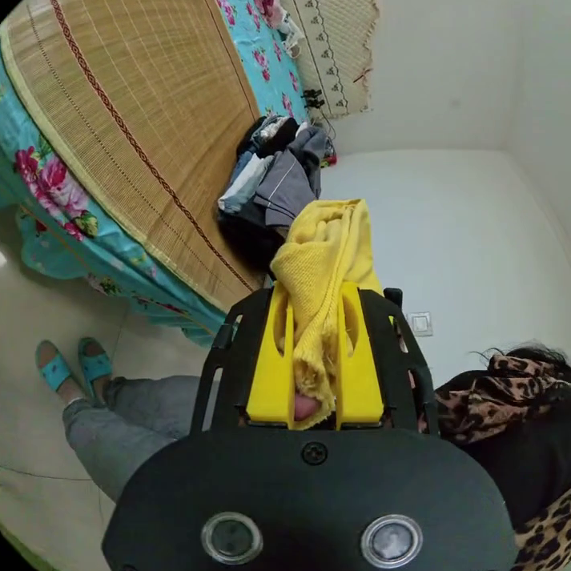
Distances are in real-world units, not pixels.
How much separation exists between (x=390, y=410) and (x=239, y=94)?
39.56 inches

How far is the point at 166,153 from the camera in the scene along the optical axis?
41.4 cm

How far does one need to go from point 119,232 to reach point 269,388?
399mm

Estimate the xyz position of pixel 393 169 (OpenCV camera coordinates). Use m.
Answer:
(1.142, -1.249, 2.056)

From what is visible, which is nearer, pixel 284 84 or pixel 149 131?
pixel 149 131

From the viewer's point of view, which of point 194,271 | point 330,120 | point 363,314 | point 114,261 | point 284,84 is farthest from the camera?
point 330,120

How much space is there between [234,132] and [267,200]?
35.3 cm

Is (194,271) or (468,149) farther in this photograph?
(468,149)

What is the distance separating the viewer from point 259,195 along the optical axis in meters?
0.551

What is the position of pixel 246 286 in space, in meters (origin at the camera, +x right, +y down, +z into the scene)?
(-0.131, 0.003, 0.750)

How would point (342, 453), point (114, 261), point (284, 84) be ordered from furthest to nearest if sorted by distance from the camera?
point (284, 84) → point (114, 261) → point (342, 453)

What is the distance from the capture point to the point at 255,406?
66mm

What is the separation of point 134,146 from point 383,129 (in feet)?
8.465

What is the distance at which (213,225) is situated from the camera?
0.589 m

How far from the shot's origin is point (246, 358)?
0.080 metres

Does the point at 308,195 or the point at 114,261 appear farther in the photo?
the point at 308,195

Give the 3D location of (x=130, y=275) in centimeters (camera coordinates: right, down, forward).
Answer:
(-30.9, -1.8, 39.1)

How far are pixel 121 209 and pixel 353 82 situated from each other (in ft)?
7.513

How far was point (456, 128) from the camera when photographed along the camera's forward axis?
173.5 cm

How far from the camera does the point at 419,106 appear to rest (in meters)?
1.634

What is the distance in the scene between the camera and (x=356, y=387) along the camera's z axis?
6.7 centimetres

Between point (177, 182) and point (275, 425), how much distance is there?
54.0cm

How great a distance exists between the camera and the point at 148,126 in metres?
0.353
